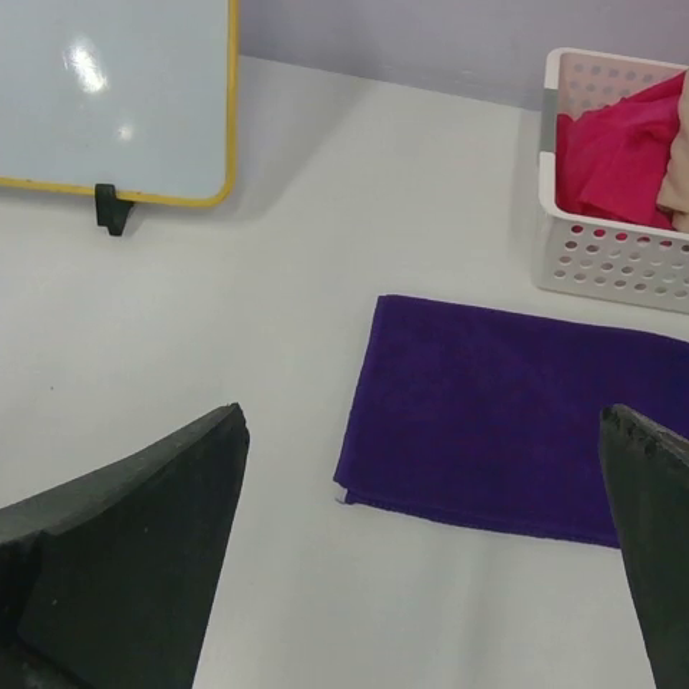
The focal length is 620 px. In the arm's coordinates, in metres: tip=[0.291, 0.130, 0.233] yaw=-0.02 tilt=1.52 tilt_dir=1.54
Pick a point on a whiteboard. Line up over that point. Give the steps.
Whiteboard: at (39, 94)
Going straight down, the gripper lands at: (397, 624)
Offset right in the image ≈ -0.264 m
Offset up in the image ≈ 0.327 m
Image right, in the arm's axes = (cos(yaw), sin(yaw)) = (cos(-0.02), sin(-0.02)) = (1.000, -0.020)
Image up, in the arm's axes = (-sin(yaw), cos(yaw)) = (0.020, 1.000)
Move = offset right * image right + offset up * image up = -0.264 * (1.000, -0.020) + 0.327 * (0.020, 1.000) = (-0.257, 0.332) m
Target = tip + move = (0.291, 0.130) + (-0.257, 0.332) = (0.034, 0.462) m
Distance to move = sqrt((-0.257)^2 + 0.332^2) = 0.420 m
Lined up before the move (within 0.02 m)? 0.420 >= 0.02, so no
